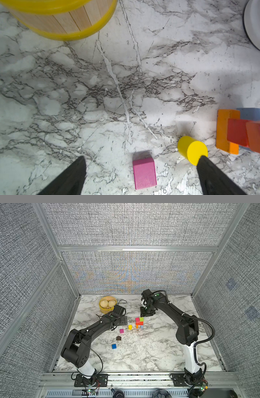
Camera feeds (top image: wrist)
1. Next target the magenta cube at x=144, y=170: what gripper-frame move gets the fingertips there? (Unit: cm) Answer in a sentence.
I'd say 0.6 centimeters to the right, 7.3 centimeters down and 4.3 centimeters forward.
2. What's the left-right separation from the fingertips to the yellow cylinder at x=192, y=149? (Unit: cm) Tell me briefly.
For the yellow cylinder at x=192, y=149: 6.9 centimeters to the right.
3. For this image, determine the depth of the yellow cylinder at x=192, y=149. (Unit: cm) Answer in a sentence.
It's roughly 16.0 centimeters from the lens.
